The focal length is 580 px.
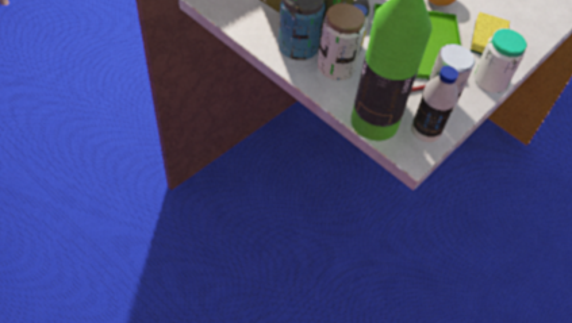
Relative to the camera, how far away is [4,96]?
2.06m

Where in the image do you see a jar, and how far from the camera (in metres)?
(300, 22), 1.023 metres

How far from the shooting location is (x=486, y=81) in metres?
1.07

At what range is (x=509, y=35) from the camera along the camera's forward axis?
102.8 cm

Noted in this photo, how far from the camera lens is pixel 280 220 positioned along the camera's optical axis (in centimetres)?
184.8

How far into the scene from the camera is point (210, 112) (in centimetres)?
176.7

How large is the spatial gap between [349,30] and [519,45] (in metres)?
0.32

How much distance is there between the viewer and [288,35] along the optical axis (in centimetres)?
105.8

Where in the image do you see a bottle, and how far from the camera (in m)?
(436, 106), 0.935 m

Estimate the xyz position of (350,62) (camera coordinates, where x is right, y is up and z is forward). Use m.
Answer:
(0.117, 0.179, 1.045)

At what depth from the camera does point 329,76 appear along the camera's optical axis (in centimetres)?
107.3

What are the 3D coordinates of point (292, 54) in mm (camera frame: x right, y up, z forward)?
(13, 199, 1089)

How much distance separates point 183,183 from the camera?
190.9cm
